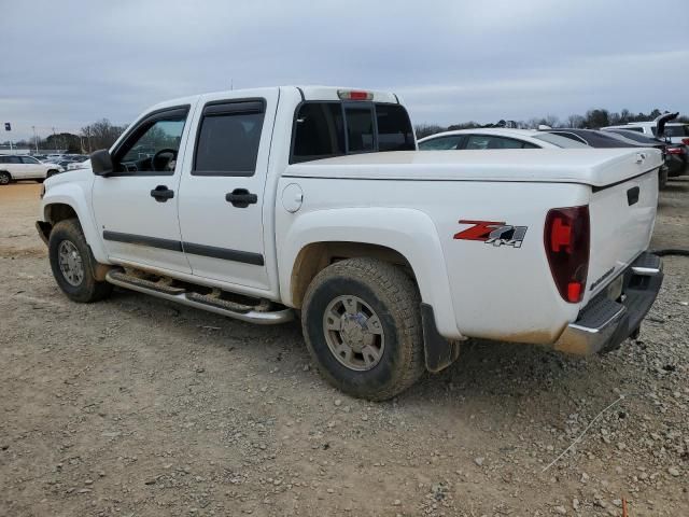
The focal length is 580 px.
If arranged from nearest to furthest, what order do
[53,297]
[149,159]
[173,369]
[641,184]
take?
[641,184] → [173,369] → [149,159] → [53,297]

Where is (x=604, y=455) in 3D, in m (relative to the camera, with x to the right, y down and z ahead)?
(1.32, 1.00, 2.96)

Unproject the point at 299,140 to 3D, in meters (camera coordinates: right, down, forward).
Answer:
(-0.30, -0.78, 3.88)

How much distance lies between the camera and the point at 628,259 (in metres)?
3.47

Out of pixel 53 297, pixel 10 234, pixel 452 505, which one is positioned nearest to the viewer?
pixel 452 505

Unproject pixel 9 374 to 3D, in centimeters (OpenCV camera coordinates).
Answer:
(-235, 81, 409)

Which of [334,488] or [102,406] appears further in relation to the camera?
[102,406]

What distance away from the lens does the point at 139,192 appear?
463 cm

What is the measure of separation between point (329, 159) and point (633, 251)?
1.98 metres

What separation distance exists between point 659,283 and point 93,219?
4496 millimetres

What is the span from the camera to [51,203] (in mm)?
5664

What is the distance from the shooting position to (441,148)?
9016 millimetres

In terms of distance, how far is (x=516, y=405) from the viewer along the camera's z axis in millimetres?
3477

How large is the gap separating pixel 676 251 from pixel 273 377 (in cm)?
514

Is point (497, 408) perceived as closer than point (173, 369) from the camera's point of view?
Yes

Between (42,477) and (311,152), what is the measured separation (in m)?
2.47

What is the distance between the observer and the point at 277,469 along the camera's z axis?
9.65 ft

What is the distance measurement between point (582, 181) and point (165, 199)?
3019mm

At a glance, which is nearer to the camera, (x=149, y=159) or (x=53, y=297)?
(x=149, y=159)

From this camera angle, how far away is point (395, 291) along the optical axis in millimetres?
3234

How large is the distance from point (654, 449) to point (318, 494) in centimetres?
172

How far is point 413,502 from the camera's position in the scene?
2666 millimetres

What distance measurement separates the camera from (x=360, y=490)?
9.05 feet
